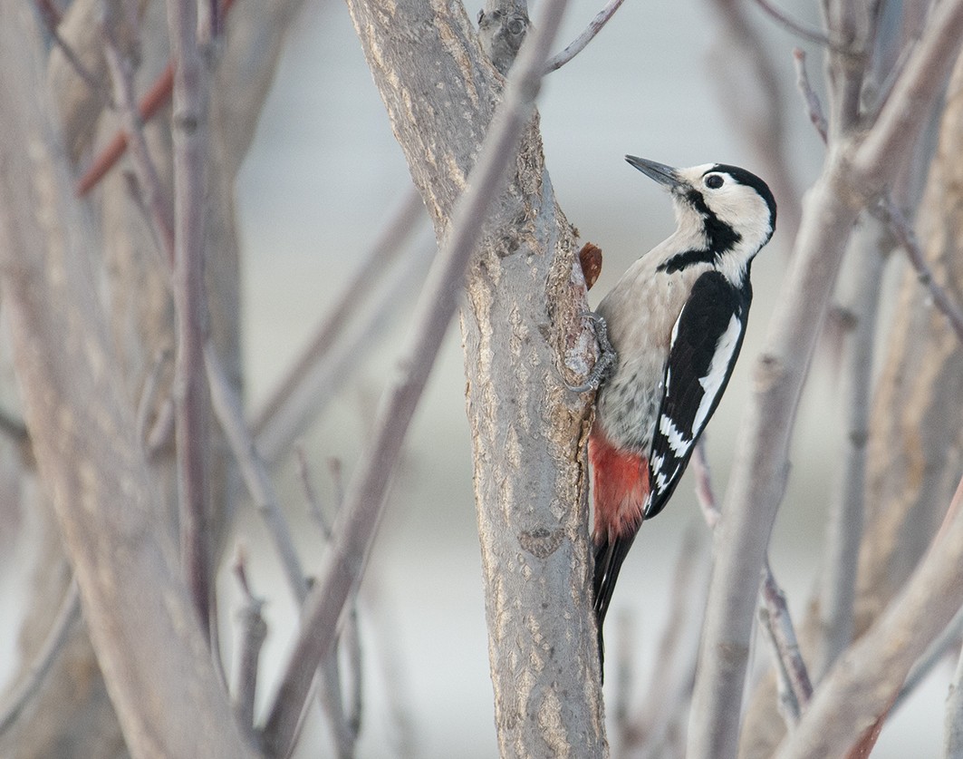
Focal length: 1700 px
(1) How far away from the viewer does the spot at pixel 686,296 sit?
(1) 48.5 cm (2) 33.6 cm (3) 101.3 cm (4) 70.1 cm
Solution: (4)
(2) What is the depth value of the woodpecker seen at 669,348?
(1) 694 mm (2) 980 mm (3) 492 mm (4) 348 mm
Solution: (1)
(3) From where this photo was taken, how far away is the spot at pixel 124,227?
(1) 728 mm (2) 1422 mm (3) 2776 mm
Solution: (1)
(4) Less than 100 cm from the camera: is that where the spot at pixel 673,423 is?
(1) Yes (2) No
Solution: (1)
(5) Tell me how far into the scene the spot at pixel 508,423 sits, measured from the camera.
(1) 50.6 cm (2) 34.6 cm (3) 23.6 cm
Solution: (1)
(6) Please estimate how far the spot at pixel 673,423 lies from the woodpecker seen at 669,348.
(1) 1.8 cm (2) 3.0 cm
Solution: (2)
